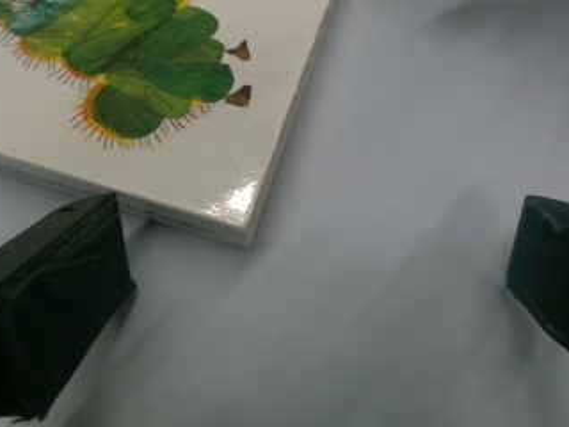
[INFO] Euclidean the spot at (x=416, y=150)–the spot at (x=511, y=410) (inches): 3
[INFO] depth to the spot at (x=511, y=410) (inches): 3
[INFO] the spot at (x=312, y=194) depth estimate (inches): 4
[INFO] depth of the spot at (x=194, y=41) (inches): 4
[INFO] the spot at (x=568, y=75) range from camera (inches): 5
